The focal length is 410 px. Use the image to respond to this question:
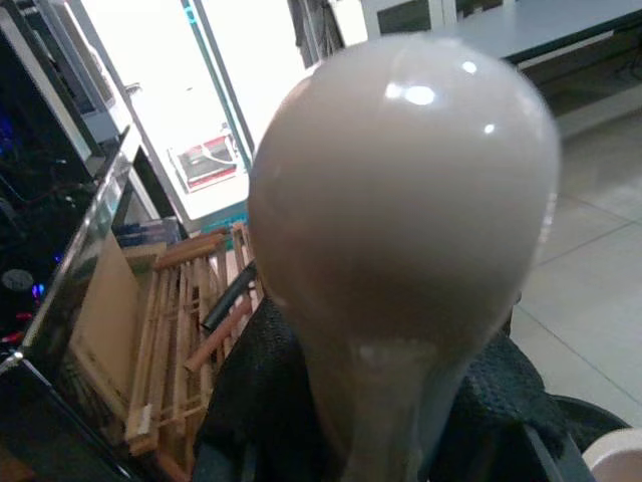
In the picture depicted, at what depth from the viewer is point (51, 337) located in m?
0.480

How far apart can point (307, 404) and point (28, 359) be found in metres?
0.493

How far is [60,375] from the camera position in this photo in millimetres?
472

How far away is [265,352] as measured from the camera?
64 mm

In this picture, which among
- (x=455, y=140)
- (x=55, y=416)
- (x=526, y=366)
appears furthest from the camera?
(x=55, y=416)

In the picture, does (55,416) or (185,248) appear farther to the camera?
(185,248)

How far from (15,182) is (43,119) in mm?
142

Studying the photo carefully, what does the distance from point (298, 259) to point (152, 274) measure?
908mm

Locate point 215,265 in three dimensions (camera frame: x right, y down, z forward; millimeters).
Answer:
(-253, 52, 950)

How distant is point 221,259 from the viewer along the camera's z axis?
92.1cm

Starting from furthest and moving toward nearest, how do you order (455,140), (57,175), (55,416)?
1. (57,175)
2. (55,416)
3. (455,140)

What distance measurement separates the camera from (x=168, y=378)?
2.265ft

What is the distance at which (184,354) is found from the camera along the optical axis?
69.5cm

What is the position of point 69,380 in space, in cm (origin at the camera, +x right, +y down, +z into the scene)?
(-30.4, 16.3, 48.7)

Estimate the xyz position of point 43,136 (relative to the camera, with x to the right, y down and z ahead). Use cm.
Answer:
(-58.8, -22.5, 85.1)

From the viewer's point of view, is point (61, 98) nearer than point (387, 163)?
No

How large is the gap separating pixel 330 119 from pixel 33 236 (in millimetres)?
911

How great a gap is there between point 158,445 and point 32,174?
62.6 centimetres

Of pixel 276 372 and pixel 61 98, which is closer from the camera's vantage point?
pixel 276 372

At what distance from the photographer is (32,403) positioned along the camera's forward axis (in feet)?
1.465

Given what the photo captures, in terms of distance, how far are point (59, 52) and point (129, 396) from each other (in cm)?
102.4

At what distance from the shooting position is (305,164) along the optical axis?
5.8 cm

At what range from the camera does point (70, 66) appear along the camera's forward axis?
1.144m
